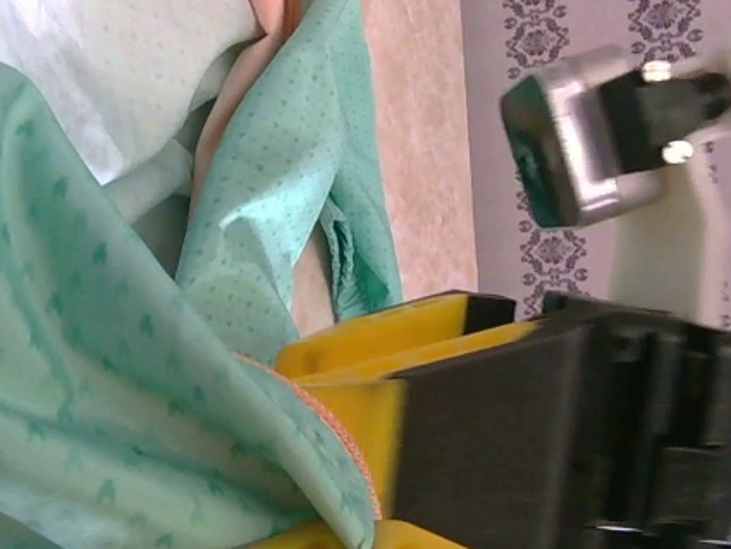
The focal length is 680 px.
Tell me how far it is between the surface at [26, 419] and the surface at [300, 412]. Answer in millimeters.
My estimate is 35 mm.
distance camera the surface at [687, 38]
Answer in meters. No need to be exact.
Estimated at 0.72 m.
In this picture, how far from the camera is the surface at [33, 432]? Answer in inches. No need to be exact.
It's 3 in away.
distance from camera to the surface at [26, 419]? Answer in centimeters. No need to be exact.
The depth is 8 cm.
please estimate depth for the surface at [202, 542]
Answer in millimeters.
Maybe 80 mm.
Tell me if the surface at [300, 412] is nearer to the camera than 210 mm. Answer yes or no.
yes
